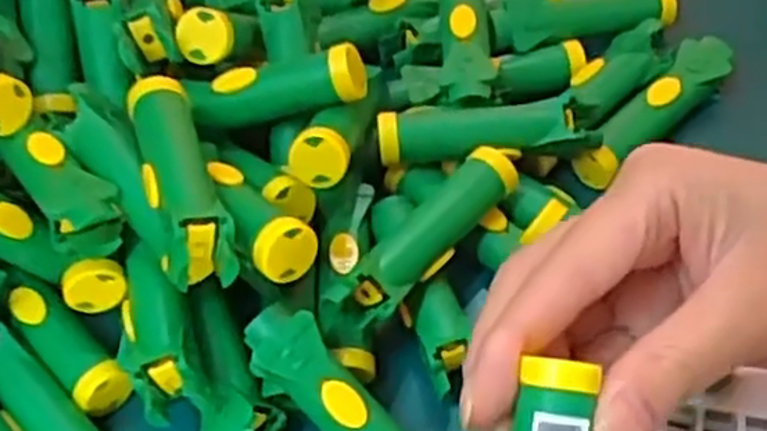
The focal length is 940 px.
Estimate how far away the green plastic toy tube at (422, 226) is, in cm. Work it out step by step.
Opposite edges: (343, 311), (509, 153)
True span ≈ 7.8 cm
Span in pixels = sqrt((509 - 343)^2 + (311 - 153)^2) = 229 px
Distance from the camera = focal length * true span / span in pixels = 940 * 7.8 / 229 = 32.0 cm
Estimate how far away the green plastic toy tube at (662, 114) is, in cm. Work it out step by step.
Opposite edges: (724, 42), (585, 187)
True span ≈ 7.9 cm
Span in pixels = sqrt((724 - 585)^2 + (187 - 42)^2) = 201 px
Distance from the camera = focal length * true span / span in pixels = 940 * 7.9 / 201 = 36.9 cm
